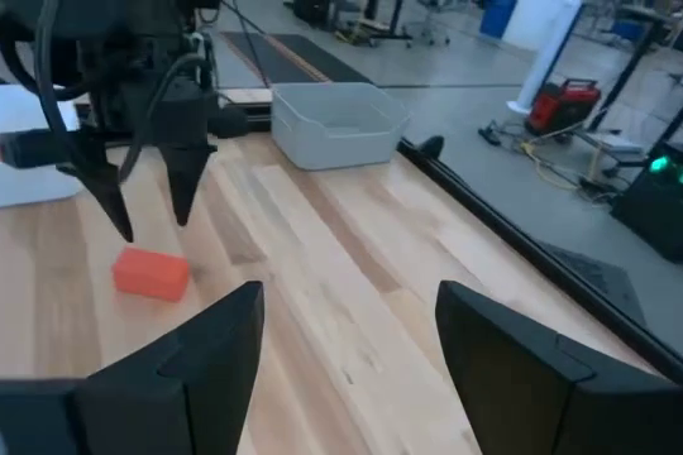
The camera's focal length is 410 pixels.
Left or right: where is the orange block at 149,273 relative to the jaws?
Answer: left
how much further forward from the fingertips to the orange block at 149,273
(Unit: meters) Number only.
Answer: 0.234
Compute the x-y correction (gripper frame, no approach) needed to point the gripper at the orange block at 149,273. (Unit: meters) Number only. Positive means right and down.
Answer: (-0.158, 0.110)
